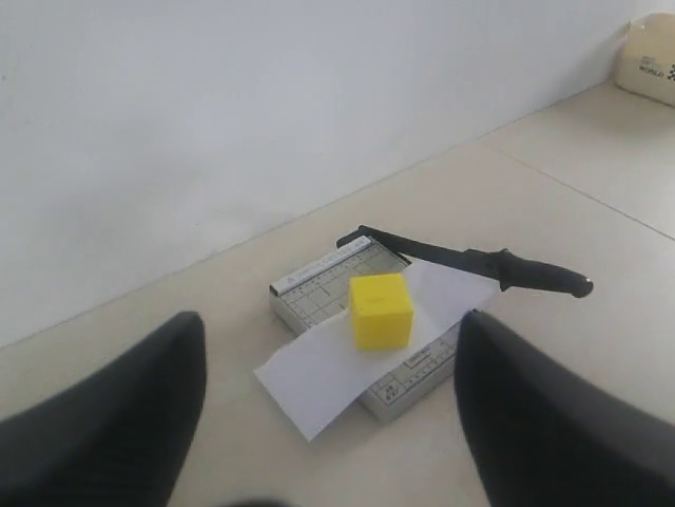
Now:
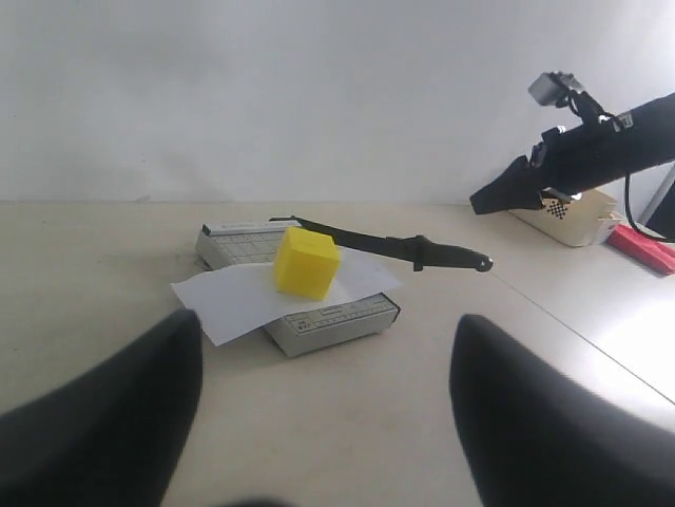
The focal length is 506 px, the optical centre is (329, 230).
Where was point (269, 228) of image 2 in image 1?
[337, 260]
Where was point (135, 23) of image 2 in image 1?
[134, 114]
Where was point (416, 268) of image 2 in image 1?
[502, 288]
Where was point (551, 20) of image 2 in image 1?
out of view
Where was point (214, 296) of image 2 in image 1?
[296, 376]
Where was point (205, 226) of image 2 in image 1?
[271, 287]
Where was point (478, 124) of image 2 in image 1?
[559, 14]
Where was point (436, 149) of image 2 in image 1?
[511, 65]
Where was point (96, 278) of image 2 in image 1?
hidden
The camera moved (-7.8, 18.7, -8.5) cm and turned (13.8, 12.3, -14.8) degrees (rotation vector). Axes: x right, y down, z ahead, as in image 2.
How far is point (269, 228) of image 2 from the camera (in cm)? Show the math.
Match in image 1: (337, 260)
Lens distortion: small
With the camera's turn undone = (337, 260) rotated by (-13.8, -12.3, 14.8) degrees = (200, 374)
Shift in y = 374 − 228 = 146 px
Pixels from centre = 374 − 230 = 144 px
Depth = (focal length × move down − pixels from centre × move ahead) / shift = (506 × 18.7 − 144 × (-8.5)) / 146 = (9462.2 − (-1224)) / 146 = 10686.2 / 146 = 73.2 cm
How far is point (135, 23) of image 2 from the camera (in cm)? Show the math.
Match in image 1: (134, 114)
Lens distortion: small
With the camera's turn undone = (134, 114) rotated by (-13.8, -12.3, 14.8) degrees = (32, 168)
Shift in y = 168 − 23 = 145 px
Pixels from centre = 168 − 230 = -62 px
Depth = (focal length × move down − pixels from centre × move ahead) / shift = (506 × 18.7 − (-62) × (-8.5)) / 145 = (9462.2 − 527) / 145 = 8935.2 / 145 = 61.6 cm
